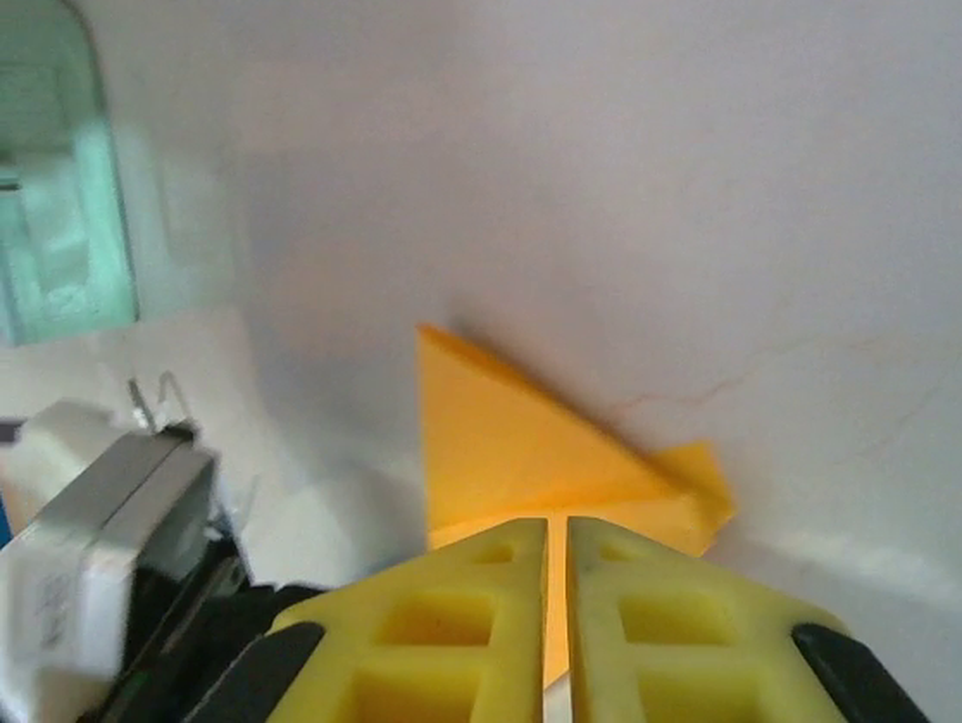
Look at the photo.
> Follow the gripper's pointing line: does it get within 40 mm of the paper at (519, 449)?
Yes
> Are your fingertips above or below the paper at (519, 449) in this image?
Below
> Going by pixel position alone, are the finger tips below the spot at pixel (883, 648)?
No
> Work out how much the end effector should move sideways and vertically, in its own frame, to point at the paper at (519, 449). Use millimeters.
8 mm left, 22 mm down
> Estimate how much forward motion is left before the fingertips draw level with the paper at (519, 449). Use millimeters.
50 mm
